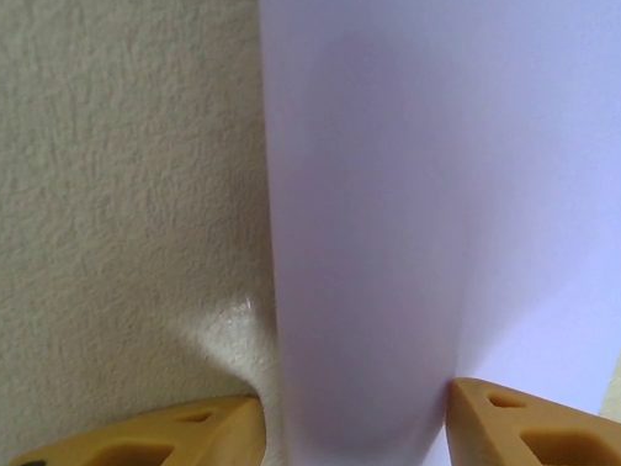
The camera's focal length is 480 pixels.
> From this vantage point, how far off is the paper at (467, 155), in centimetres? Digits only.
6.9
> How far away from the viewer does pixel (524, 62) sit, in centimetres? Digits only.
6.4
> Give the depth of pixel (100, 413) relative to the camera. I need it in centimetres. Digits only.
7.2
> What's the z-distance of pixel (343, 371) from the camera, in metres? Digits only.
0.081
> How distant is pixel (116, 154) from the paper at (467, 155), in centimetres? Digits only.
4.7
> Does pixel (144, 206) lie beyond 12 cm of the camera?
no
